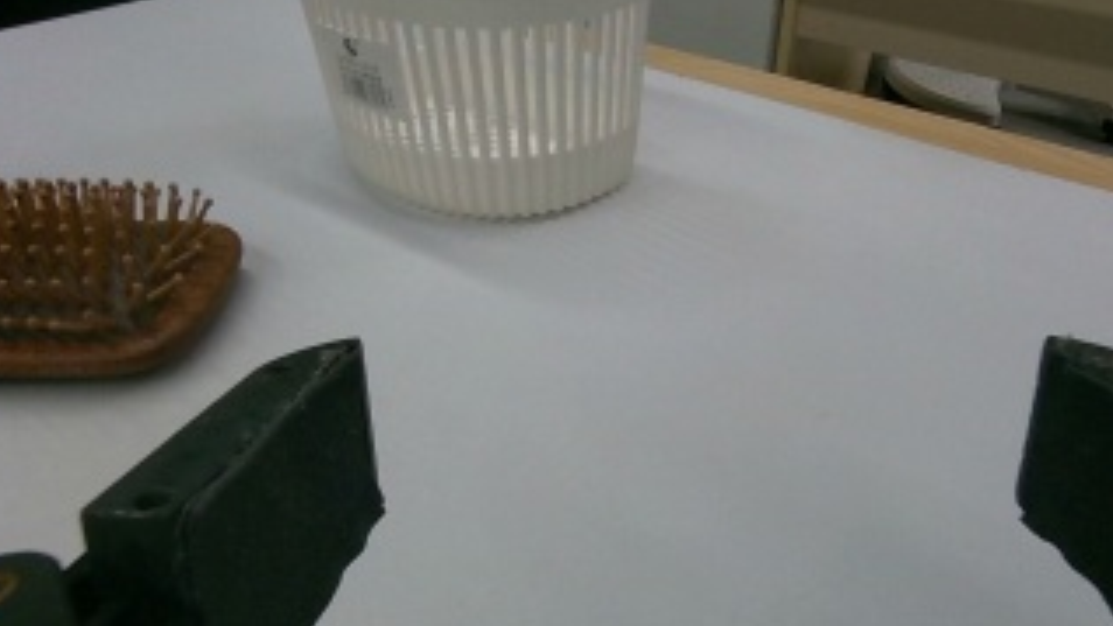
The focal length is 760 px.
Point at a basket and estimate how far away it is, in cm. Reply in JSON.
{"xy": [477, 1], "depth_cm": 26.2}
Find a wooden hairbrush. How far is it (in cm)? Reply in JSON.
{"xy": [57, 274], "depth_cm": 23.3}
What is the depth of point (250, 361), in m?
0.250
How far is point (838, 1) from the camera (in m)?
1.404
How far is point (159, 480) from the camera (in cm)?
6.4
